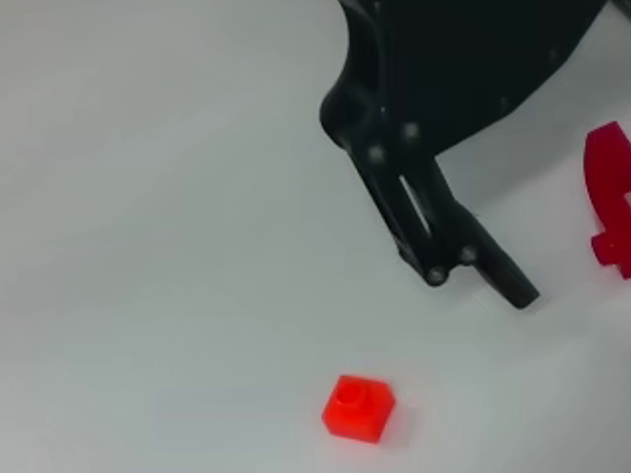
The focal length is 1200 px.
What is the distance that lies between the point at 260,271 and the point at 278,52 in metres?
0.110

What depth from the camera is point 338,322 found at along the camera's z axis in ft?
1.240

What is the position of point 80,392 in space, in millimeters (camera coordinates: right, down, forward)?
(-78, 52, 397)

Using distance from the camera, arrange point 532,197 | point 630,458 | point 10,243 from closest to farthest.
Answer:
point 630,458 < point 532,197 < point 10,243

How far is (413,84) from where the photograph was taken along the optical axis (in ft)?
0.989

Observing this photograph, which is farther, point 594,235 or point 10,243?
point 10,243

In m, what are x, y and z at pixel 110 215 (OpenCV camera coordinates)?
(-0.077, -0.008, 0.449)

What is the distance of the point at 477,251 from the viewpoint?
33.8cm

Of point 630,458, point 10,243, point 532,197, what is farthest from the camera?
point 10,243

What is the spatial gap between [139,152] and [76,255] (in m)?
0.051

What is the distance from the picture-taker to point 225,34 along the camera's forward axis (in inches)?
19.53

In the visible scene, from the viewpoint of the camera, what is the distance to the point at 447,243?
335 mm

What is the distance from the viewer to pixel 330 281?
0.390 m

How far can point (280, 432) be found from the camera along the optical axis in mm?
358

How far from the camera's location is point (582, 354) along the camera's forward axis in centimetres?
33.9

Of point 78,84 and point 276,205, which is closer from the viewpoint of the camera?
point 276,205

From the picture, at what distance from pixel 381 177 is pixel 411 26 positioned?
0.045m

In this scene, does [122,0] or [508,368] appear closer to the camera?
[508,368]

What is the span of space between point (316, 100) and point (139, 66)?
0.092 metres

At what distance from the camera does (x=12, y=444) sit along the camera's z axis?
39.3cm

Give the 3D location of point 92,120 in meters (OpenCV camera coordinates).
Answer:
(-0.091, -0.047, 0.491)

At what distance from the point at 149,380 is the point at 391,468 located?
0.094m

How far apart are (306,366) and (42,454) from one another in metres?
0.092
